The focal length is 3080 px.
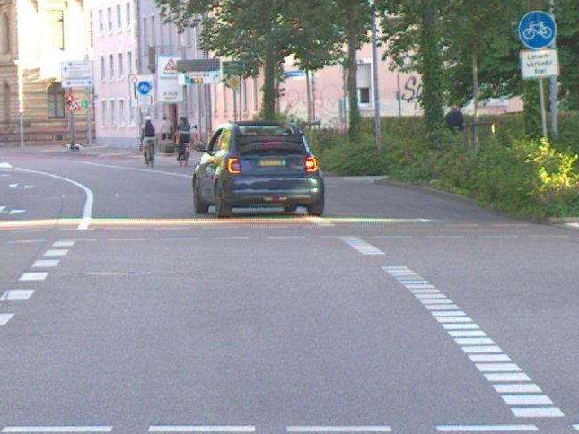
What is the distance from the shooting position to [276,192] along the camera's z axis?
4737 cm

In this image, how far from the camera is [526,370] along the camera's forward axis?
61.2 ft

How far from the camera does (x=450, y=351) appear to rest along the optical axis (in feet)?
66.5

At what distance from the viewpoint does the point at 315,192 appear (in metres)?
47.4

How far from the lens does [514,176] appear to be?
5095cm
